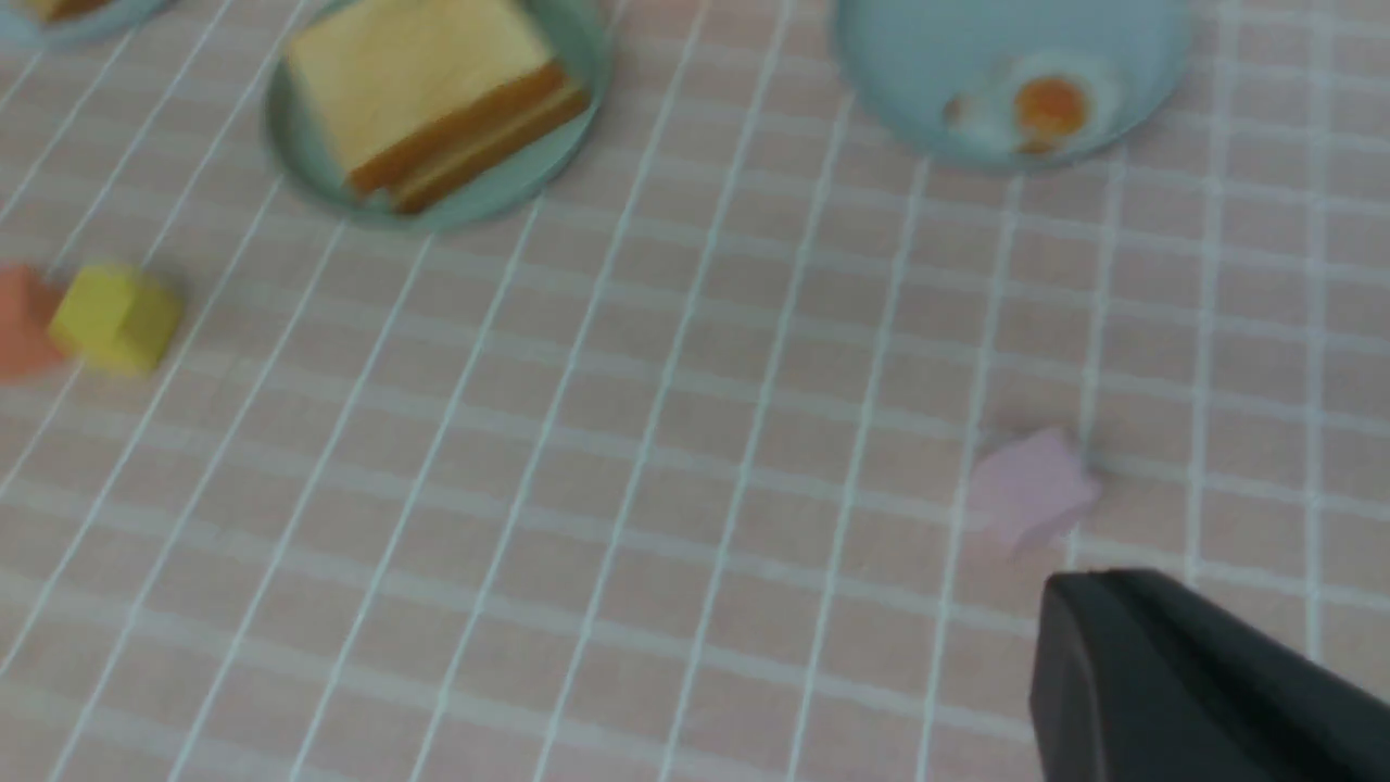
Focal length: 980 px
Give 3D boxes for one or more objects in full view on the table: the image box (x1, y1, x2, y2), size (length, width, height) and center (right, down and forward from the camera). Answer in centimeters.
pink block: [966, 428, 1100, 554], [4.3, 3.9, 3.4], [13.8, 4.5, 40.5] cm
yellow block: [49, 265, 182, 376], [4.2, 3.9, 3.5], [-27.7, -3.2, 48.6] cm

